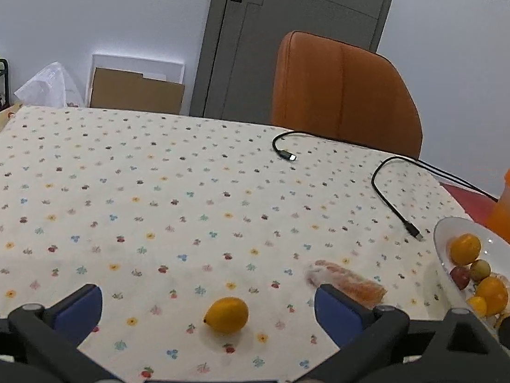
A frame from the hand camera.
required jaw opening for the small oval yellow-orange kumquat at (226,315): 1 in
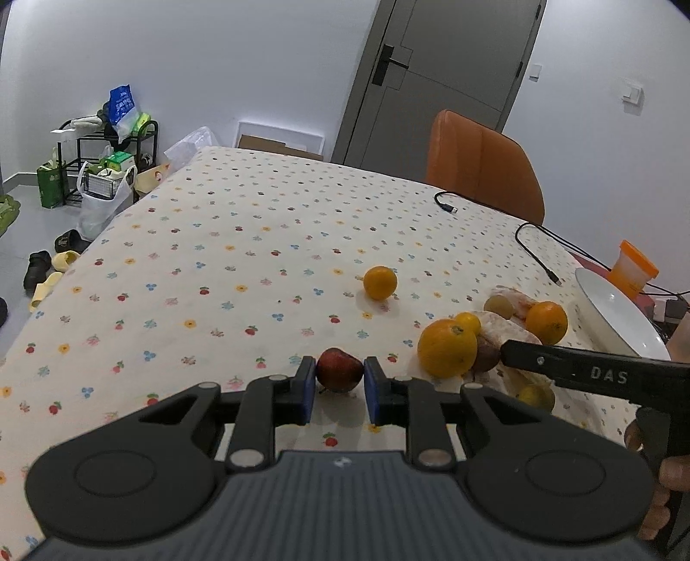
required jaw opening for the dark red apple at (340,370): 1 in
